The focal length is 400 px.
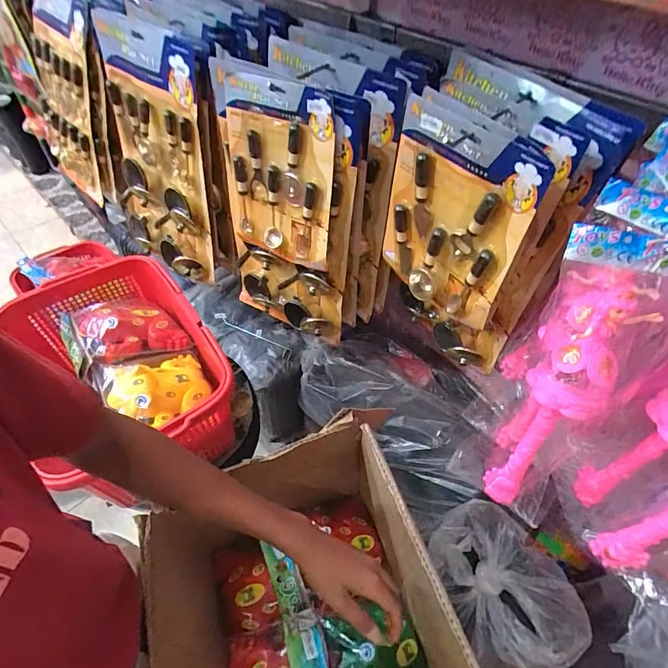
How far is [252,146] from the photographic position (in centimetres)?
67.3

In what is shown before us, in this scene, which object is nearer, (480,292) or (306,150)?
(480,292)

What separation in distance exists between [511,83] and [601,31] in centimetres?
10.9

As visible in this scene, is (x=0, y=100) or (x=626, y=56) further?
(x=0, y=100)

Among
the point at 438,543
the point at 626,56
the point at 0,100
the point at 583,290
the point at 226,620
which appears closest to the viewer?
the point at 583,290

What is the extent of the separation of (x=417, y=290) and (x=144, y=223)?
0.699 meters

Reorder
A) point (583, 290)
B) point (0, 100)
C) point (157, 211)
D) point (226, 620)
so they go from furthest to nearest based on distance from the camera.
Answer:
point (0, 100)
point (157, 211)
point (226, 620)
point (583, 290)

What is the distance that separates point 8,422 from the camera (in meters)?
0.276

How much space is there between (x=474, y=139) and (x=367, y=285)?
17.62 inches

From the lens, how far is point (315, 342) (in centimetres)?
110.7

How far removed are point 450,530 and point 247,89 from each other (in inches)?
31.93

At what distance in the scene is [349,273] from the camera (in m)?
0.809

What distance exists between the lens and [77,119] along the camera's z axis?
38.28 inches

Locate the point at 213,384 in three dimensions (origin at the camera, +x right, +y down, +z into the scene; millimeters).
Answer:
(-205, 87, 691)

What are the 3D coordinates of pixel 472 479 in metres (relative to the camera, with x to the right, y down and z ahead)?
(0.305, 0.322, 0.874)

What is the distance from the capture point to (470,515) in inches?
27.48

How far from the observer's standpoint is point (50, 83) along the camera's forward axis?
1.006 meters

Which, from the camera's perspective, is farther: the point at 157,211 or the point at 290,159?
the point at 157,211

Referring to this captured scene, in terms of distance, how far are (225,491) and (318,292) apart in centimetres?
46.8

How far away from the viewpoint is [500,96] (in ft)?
1.736

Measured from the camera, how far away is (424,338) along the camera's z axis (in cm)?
115.4

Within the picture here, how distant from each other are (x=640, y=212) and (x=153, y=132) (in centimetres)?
83.1

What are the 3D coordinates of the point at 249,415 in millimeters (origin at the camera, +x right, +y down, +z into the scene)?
(-170, 164, 807)
